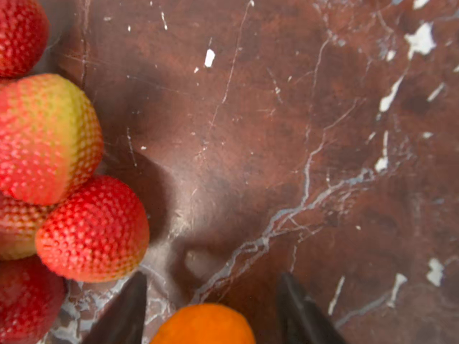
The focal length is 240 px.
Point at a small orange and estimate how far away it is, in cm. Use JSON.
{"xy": [207, 330], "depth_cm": 8.1}
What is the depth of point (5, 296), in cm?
9.5
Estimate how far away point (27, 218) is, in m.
0.094
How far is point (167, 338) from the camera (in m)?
0.080
